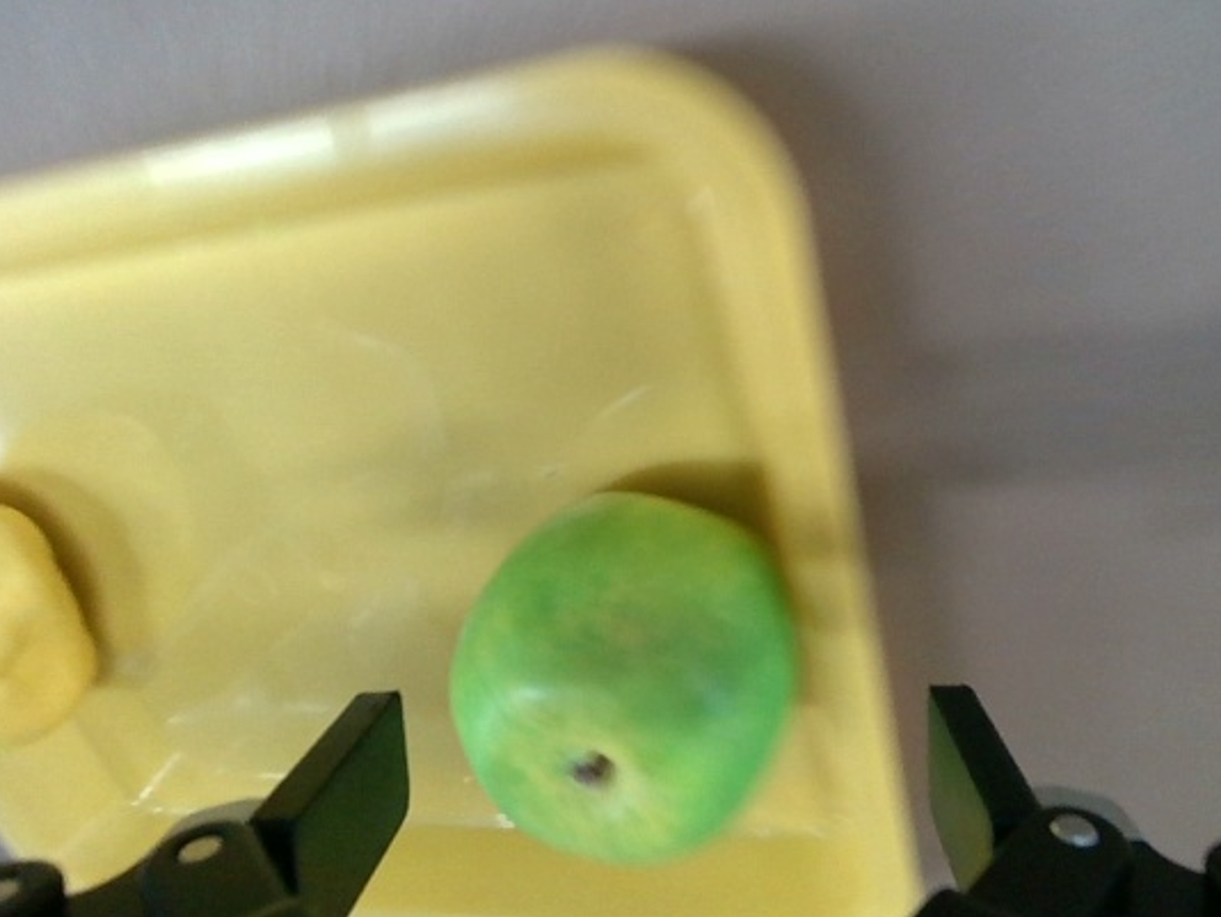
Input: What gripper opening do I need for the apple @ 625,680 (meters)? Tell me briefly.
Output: The apple @ 625,680 measures 0.074 meters across.
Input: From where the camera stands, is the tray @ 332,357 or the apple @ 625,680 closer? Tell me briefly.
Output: Between the tray @ 332,357 and the apple @ 625,680, the lens is nearest to the apple.
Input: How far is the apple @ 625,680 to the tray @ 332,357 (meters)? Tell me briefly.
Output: Measured in 3D, the distance from the apple @ 625,680 to the tray @ 332,357 is 0.118 meters.
